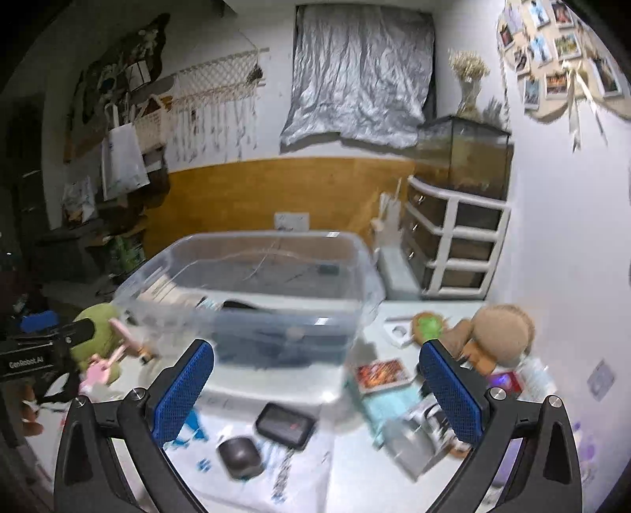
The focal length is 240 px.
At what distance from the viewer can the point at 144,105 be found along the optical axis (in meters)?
0.880

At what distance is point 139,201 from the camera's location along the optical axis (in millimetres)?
1138

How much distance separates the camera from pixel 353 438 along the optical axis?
299mm

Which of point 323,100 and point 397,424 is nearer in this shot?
point 397,424

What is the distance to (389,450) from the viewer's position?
0.894 feet

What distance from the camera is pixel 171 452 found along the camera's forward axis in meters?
0.244

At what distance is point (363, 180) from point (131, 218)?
136.0cm

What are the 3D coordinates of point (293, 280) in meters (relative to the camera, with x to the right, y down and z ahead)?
(-0.052, 0.019, 0.511)

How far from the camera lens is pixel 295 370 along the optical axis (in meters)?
0.410

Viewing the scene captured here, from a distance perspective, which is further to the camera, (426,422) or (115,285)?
(115,285)

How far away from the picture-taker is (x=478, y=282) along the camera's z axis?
1.985 feet

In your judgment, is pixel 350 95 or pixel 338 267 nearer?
pixel 338 267

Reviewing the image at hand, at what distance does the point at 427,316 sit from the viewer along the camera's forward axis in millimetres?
499

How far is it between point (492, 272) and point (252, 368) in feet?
2.193

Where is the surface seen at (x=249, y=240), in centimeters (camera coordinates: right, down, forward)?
(-13.7, -6.1, 47.2)

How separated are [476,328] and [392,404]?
26.6cm

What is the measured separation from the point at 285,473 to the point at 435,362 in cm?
28.9
